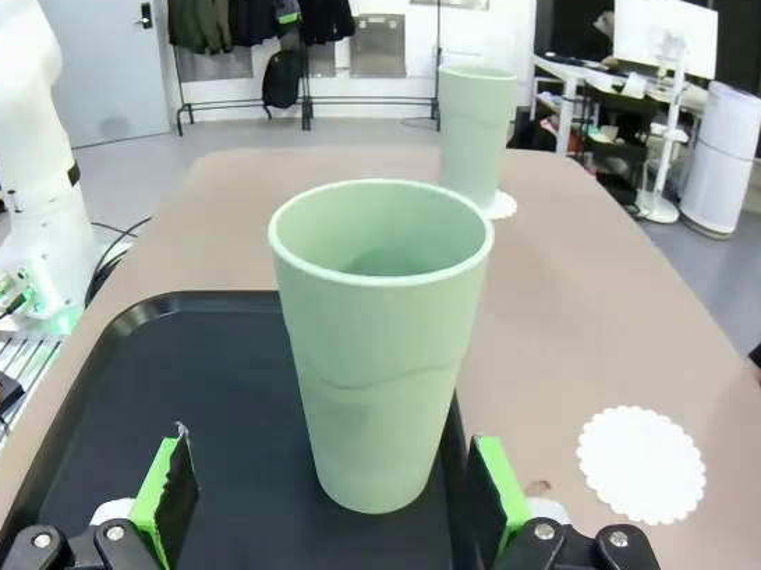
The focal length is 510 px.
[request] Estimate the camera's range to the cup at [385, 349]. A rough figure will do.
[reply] 17 cm
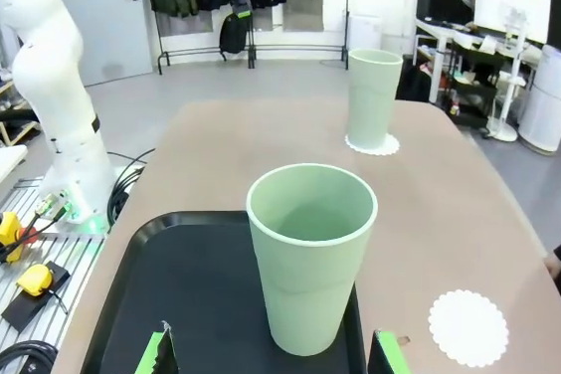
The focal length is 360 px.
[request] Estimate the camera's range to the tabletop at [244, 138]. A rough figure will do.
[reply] 63 cm
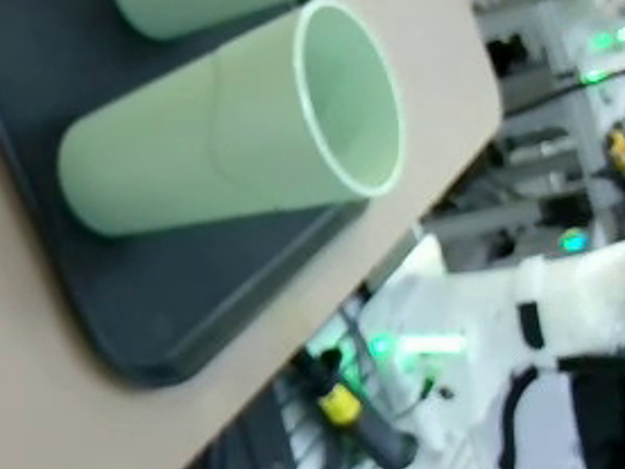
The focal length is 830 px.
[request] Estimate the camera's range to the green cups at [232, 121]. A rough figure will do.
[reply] 33 cm
